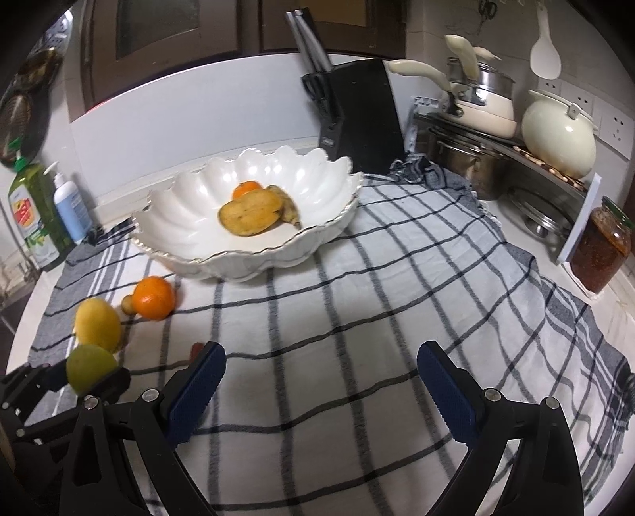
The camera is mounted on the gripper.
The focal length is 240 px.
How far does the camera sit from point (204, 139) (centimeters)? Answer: 37.8 cm
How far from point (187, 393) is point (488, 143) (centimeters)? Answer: 47.6 cm
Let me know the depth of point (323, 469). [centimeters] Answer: 12.0 cm
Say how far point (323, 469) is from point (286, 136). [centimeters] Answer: 51.5 cm
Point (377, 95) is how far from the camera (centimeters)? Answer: 31.7 cm
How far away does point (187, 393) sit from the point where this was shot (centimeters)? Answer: 6.9 cm
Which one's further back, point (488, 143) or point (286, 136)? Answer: point (286, 136)
